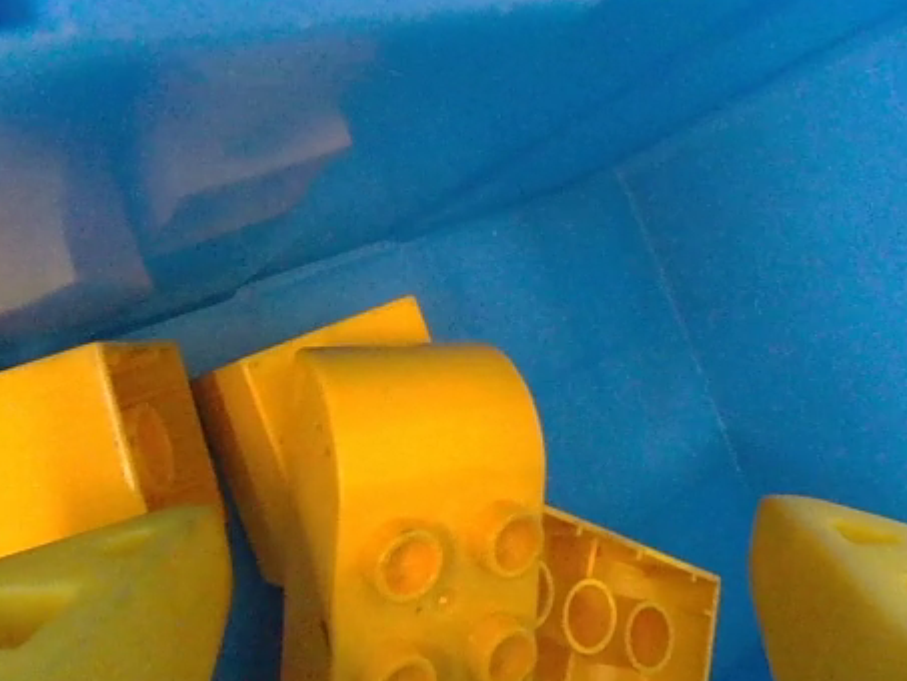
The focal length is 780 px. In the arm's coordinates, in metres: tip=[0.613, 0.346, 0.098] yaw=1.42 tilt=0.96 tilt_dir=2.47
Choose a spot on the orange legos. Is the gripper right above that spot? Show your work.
Orange legos: at (61, 443)
Spot straight below the gripper: (469, 539)
Error right in the picture: about -0.043 m
Error up in the picture: about 0.013 m
Picture right, in the arm's axes = (cos(yaw), sin(yaw)) = (cos(1.42), sin(1.42)) = (0.150, 0.989)
Picture up, in the arm's axes = (-sin(yaw), cos(yaw)) = (-0.989, 0.150)
Move = error right * picture right + error up * picture up = -0.043 * (0.150, 0.989) + 0.013 * (-0.989, 0.150) = (-0.019, -0.041) m
New position = tip + move = (0.613, 0.346) + (-0.019, -0.041) = (0.594, 0.305) m
Length of the move = sqrt((-0.019)^2 + (-0.041)^2) = 0.045 m
Lined up (within 0.02 m)? 0.045 >= 0.02, so no
